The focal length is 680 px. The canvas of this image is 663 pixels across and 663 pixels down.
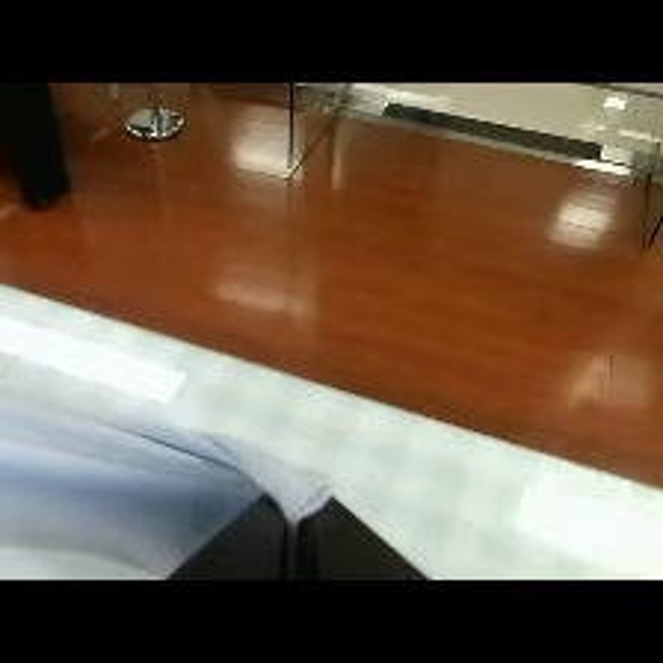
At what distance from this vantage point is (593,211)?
1.422 m

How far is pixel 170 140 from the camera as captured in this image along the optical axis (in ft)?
5.251

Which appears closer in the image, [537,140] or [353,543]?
[353,543]

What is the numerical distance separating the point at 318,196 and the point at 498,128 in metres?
0.524

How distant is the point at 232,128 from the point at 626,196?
2.975ft

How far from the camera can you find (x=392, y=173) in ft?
5.019

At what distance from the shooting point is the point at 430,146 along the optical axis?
63.24 inches

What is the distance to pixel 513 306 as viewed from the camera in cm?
120.9

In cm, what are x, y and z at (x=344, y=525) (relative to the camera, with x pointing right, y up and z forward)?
(1.3, -3.7, 15.9)

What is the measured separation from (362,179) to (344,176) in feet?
0.133

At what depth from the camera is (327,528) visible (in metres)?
0.158

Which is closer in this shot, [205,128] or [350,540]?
[350,540]

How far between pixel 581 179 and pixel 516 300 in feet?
1.564

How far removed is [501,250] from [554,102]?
1.637 ft

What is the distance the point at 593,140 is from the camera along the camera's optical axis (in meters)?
1.591

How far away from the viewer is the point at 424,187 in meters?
1.487

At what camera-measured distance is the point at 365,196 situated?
146.5 cm

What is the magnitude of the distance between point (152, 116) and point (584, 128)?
1027 mm

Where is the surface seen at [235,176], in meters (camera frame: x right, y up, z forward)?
(-0.117, 0.430, 1.514)

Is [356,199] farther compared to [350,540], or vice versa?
[356,199]

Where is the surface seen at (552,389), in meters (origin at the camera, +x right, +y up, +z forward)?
(0.412, -0.033, 1.059)
